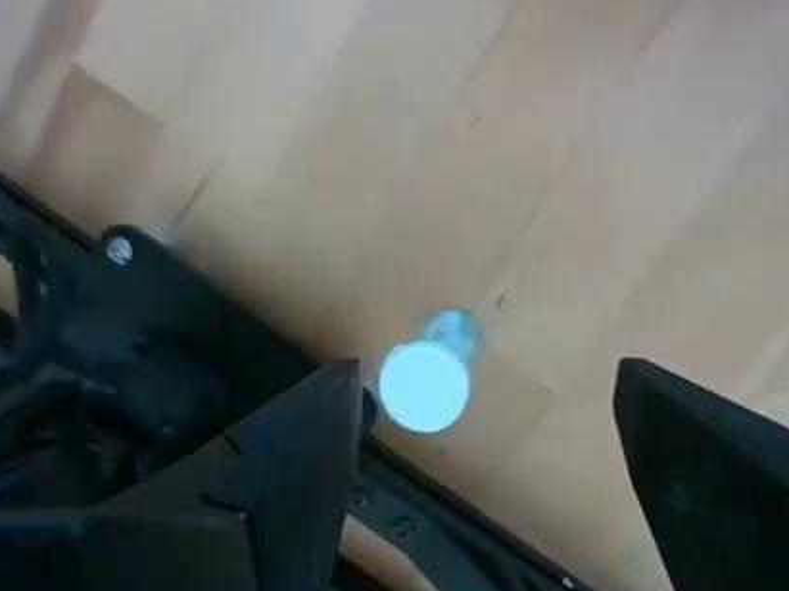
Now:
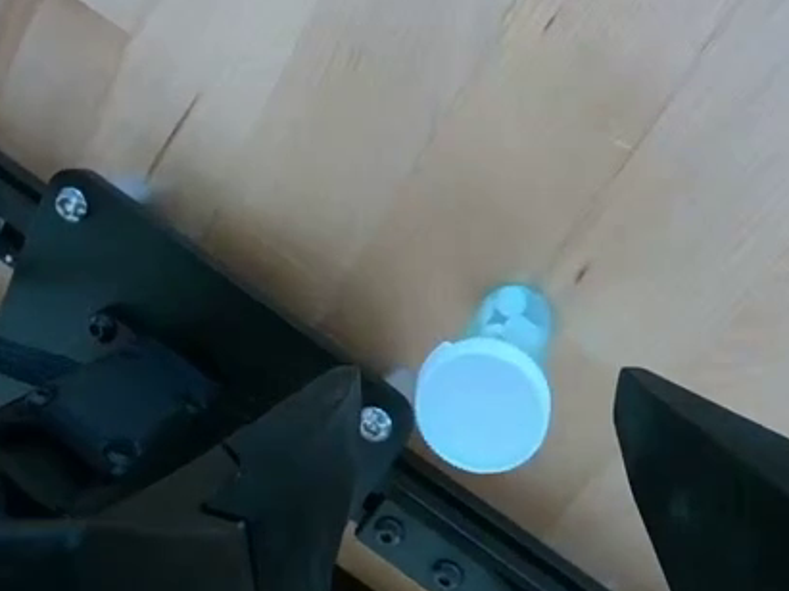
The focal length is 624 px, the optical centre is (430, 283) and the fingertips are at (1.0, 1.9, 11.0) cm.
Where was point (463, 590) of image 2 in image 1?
[415, 538]
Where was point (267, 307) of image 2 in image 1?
[267, 326]
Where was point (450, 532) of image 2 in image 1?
[403, 495]
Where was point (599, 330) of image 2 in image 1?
[514, 342]
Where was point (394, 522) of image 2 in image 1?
[364, 490]
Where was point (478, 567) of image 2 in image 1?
[427, 521]
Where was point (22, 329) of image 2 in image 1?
[75, 349]
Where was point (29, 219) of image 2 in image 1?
[83, 263]
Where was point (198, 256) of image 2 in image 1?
[216, 289]
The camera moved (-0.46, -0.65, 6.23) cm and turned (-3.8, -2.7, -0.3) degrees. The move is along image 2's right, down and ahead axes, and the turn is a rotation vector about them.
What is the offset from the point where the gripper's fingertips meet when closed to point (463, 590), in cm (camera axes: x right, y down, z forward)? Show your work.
In image 1: (415, 538)
Lens distortion: small
Without the rotation = (415, 538) rotated by (3.8, 2.7, 0.3) degrees = (443, 491)
Parallax in y = 491 - 590 = -99 px
Pixels from centre = 491 - 283 = 208 px
Depth = (focal length * move down - pixels from centre * move ahead) / parallax = (624 * (-0.65) - 208 * 6.23) / (-99) = (-405.6 - 1295.84) / (-99) = -1701.44 / (-99) = 17.2 cm
Right of the camera = (x - centre x) * depth / focal length = (463 - 430) * 17.2 / 624 = 0.9 cm
Down from the camera = (y - centre y) * depth / focal length = (590 - 283) * 17.2 / 624 = 8.5 cm
Offset = (right, down, depth) - fingertips = (0.9, 8.5, 17.2) - (1.0, 1.9, 11.0) = (-0.1, 6.6, 6.2) cm
Between the fingers? no
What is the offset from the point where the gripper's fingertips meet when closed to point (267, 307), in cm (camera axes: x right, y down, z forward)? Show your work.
In image 1: (267, 326)
Lens distortion: small
Without the rotation = (267, 326) rotated by (3.8, 2.7, 0.3) degrees = (298, 284)
Parallax in x = 298 - 267 = 31 px
Pixels from centre = 298 - 430 = -132 px
Depth = (focal length * move right - pixels from centre * move ahead) / parallax = (624 * (-0.46) - (-132) * 6.23) / 31 = (-287.04 - (-822.36)) / 31 = 535.32 / 31 = 17.3 cm
Right of the camera = (x - centre x) * depth / focal length = (267 - 430) * 17.3 / 624 = -4.5 cm
Down from the camera = (y - centre y) * depth / focal length = (307 - 283) * 17.3 / 624 = 0.7 cm
Offset = (right, down, depth) - fingertips = (-4.5, 0.7, 17.3) - (1.0, 1.9, 11.0) = (-5.5, -1.2, 6.3) cm
Between the fingers? no
